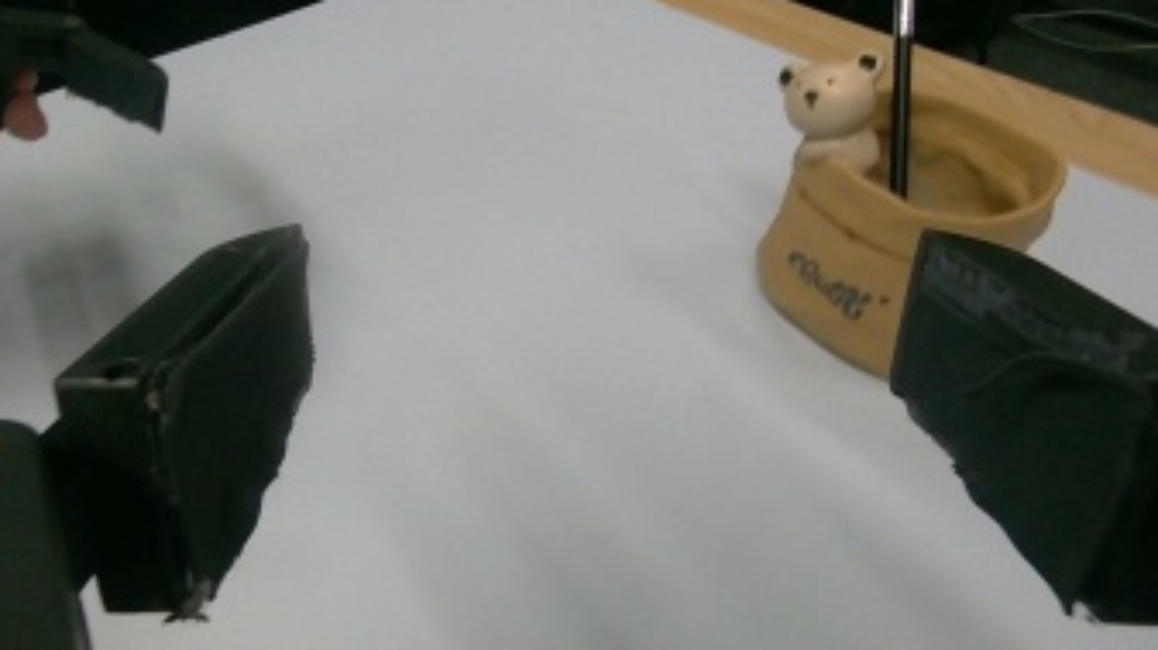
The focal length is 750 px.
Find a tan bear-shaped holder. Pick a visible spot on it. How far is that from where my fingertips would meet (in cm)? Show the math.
Where the fingertips would meet: at (586, 294), depth ≈ 11.2 cm
Tan bear-shaped holder: at (987, 177), depth ≈ 25.5 cm
Forward = object depth - fingertip depth = 25.5 - 11.2 = 14.3 cm
Right of the fingertips ≈ 15.0 cm
Down from the fingertips ≈ -3.0 cm
Straight-line distance = √(forward² + right² + down²) = √(14.3² + 15.0² + (-3.0)²) = 20.9 cm
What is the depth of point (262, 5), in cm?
105.5
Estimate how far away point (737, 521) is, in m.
0.230
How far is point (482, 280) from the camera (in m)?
0.320
